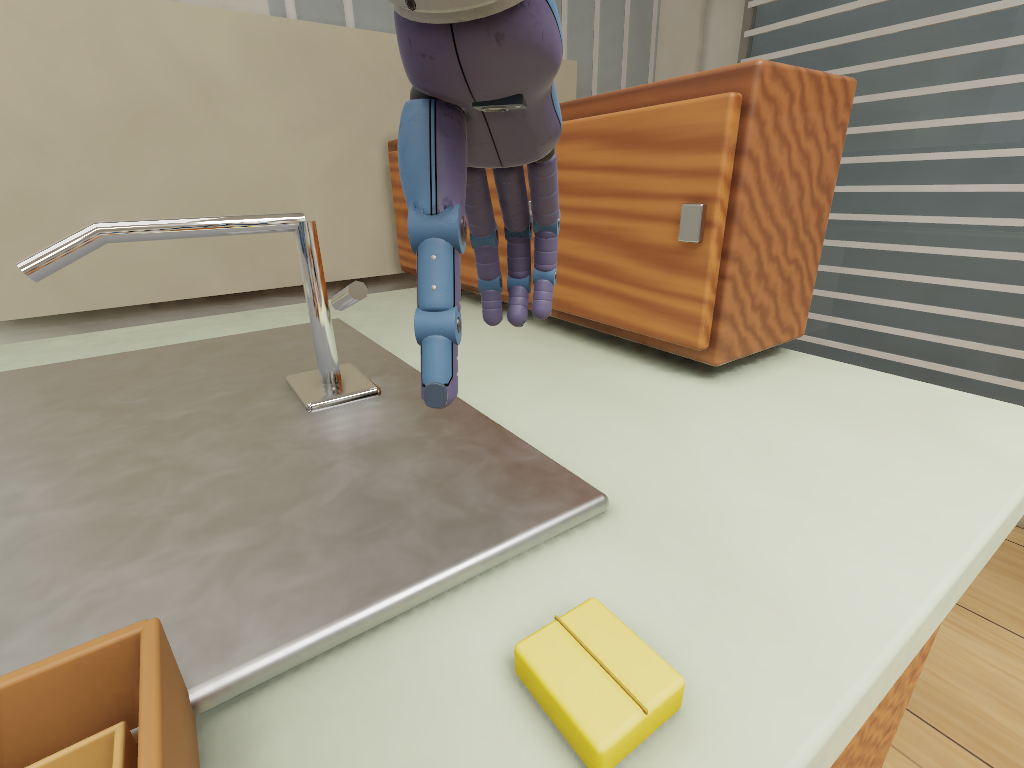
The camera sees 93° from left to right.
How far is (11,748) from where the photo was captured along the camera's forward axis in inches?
10.91

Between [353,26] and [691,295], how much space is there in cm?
160.4

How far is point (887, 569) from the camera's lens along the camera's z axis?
1.469 feet

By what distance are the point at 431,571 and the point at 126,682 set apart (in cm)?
21.2

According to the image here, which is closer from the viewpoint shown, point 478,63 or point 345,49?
point 478,63

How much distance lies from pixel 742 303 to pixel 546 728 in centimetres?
72.8

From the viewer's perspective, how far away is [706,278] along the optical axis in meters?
0.798

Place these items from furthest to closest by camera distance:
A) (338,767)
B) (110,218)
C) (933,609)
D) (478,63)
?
(110,218) > (933,609) > (338,767) > (478,63)

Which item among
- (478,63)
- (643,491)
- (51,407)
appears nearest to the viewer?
(478,63)

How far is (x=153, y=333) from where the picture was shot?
1.260 m

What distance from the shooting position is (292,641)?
1.206 feet

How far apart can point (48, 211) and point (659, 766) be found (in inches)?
72.10

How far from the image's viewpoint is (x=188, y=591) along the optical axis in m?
0.415

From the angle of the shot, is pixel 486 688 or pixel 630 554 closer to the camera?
pixel 486 688

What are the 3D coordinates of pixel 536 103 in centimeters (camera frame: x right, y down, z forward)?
(1.0, -11.8, 20.6)

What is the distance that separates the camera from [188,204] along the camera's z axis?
1.493m

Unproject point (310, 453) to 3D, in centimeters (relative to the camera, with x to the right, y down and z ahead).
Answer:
(-25.8, 8.9, 62.8)

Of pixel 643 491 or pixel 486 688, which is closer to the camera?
pixel 486 688

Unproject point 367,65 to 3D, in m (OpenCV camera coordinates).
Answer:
(-0.488, -1.076, 1.655)

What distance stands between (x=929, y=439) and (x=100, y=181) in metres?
1.961

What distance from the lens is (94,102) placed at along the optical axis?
131.4 centimetres

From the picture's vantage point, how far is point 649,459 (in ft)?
2.081

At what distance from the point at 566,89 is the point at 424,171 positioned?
2.270m
